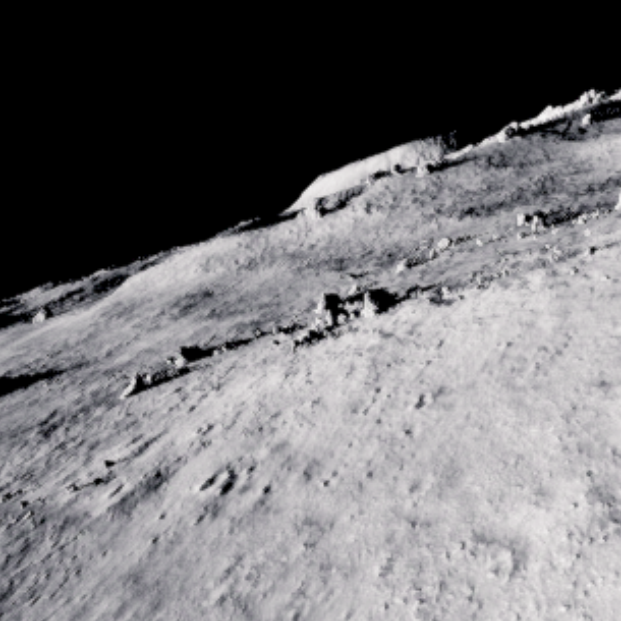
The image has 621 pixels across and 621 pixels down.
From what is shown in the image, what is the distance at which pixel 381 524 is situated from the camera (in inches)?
421

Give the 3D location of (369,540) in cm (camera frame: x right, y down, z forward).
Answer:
(100, 381, 1039)

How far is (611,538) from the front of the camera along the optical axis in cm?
740

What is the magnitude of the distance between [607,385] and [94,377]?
5161 centimetres

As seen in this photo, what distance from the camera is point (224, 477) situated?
55.5 ft

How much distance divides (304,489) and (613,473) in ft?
22.7

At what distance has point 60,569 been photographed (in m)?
15.8

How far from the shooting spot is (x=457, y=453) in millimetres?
11837

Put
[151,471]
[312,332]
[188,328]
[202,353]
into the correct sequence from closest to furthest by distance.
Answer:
[151,471] < [312,332] < [202,353] < [188,328]

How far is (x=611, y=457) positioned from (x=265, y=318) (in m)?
48.2

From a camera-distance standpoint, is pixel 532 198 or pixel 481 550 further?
pixel 532 198

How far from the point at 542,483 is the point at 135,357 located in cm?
5522

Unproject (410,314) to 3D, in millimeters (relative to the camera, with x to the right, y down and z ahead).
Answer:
(4232, 262, 26671)

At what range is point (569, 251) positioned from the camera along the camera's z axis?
22.9m

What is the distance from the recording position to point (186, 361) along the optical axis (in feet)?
153

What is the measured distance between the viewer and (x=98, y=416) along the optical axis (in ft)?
126

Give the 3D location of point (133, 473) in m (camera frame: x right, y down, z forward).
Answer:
(-5.50, 5.30, 21.46)

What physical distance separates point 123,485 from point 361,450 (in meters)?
9.52

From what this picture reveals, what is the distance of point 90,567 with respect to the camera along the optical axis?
1505cm

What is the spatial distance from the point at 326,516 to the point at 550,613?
5.68m

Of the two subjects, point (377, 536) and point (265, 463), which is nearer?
point (377, 536)

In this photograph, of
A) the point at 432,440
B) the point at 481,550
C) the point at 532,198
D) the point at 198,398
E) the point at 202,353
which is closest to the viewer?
the point at 481,550
